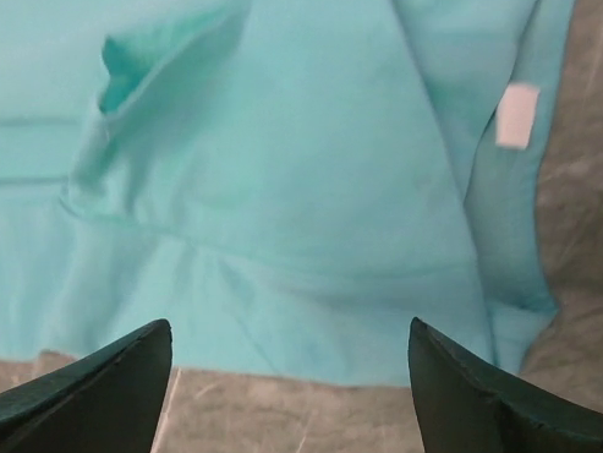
Prompt: I need the cloth located at (x=283, y=180) at the white sticker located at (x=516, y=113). Do I move it left or right in the picture?
1: left
2: right
Response: 2

Prompt: Does the white sticker measure under 0.03 metres across?
1: Yes
2: No
Response: 1

